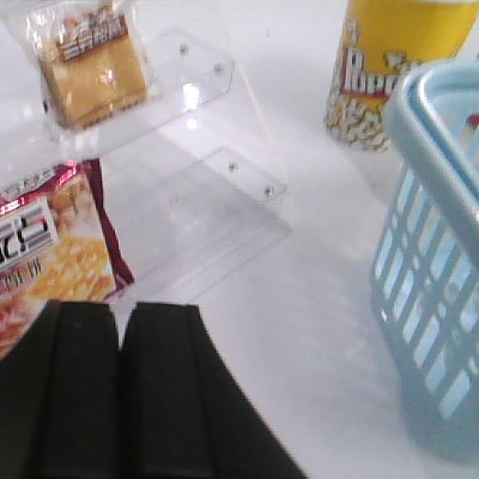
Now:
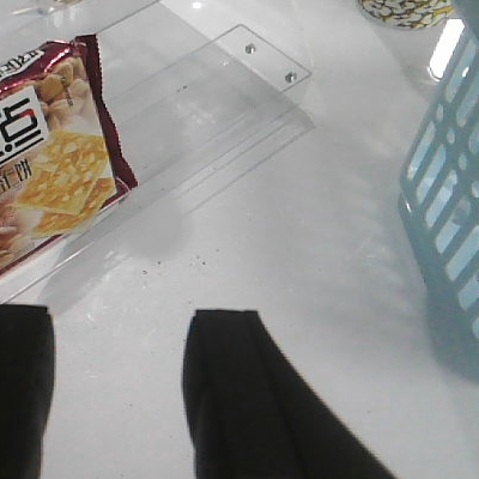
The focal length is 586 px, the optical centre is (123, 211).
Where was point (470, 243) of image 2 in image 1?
[429, 332]
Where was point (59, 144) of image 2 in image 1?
[66, 246]
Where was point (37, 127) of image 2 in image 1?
[48, 232]
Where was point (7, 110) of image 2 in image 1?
[24, 218]
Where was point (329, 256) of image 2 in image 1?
[310, 348]
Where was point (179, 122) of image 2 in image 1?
[172, 230]
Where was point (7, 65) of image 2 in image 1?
[24, 183]
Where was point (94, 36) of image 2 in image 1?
[97, 160]
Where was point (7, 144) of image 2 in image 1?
[22, 245]
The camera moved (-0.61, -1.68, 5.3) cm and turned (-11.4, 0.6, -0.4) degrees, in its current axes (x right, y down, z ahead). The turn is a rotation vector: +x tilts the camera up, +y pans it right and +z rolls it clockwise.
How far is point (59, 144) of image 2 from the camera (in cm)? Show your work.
Match in image 1: (66, 246)
Lens distortion: small
Without the rotation = (66, 246) rotated by (11.4, -0.6, 0.4) degrees = (59, 128)
Shift in y = 128 − 144 = -16 px
Pixels from centre = 128 − 211 = -83 px
Depth = (focal length × move down − pixels from centre × move ahead) / shift = (586 × (-1.68) − (-83) × 5.3) / (-16) = (-984.48 − (-439.9)) / (-16) = -544.58 / (-16) = 34.0 cm
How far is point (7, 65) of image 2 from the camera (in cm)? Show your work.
Match in image 1: (24, 183)
Lens distortion: small
Without the rotation = (24, 183) rotated by (11.4, -0.6, 0.4) degrees = (15, 63)
Shift in x = 15 − 7 = 8 px, too small to triangulate
Depth ≈ 33.3 cm
